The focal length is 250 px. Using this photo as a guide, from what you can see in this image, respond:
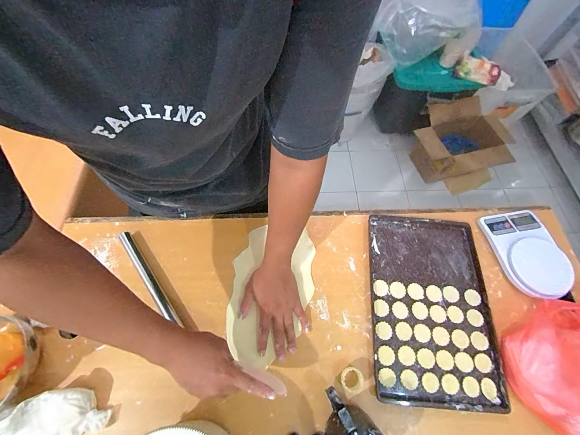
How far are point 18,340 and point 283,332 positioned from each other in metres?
0.49

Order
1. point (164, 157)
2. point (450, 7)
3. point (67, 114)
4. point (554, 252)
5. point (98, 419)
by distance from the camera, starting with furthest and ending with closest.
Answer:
point (450, 7) → point (554, 252) → point (98, 419) → point (164, 157) → point (67, 114)

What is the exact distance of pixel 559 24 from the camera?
1483mm

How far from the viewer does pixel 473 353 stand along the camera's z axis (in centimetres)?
50.9

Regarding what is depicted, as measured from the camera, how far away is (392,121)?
1603mm

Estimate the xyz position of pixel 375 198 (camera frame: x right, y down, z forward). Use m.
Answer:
(0.580, -0.127, 1.716)

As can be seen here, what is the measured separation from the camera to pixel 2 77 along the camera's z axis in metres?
0.17

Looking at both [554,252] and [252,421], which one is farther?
[554,252]

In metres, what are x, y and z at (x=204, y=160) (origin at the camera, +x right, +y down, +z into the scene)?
(-0.121, -0.082, 0.361)

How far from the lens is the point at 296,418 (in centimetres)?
45.9

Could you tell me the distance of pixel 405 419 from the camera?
467 mm

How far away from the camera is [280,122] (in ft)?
1.03

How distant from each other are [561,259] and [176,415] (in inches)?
34.12

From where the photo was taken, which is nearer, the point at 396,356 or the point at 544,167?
the point at 396,356

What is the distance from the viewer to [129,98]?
0.21m

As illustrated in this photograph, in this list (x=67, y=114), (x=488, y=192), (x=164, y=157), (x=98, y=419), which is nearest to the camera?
(x=67, y=114)

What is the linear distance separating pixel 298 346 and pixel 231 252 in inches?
9.52

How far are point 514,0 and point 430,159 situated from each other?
3.810 ft

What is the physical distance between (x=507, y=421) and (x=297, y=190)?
0.56 m

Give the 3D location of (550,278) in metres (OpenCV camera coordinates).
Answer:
(0.561, 0.131, 0.545)

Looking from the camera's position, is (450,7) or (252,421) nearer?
(252,421)

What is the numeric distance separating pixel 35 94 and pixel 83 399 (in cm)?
50.9

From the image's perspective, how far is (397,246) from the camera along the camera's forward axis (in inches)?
23.17
